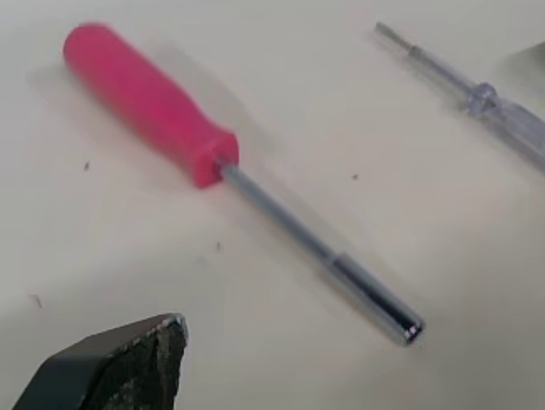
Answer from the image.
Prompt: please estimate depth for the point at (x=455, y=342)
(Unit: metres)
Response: 0.158 m from the camera.

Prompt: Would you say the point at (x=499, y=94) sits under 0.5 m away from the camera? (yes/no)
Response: Yes.

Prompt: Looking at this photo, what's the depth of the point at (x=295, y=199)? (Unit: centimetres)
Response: 19.9 cm, roughly.

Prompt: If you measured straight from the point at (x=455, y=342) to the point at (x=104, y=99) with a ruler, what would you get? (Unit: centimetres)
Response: 13.9 cm

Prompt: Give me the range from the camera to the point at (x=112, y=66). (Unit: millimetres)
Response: It's roughly 226 mm from the lens.

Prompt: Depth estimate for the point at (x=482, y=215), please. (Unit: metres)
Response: Estimated at 0.195 m.

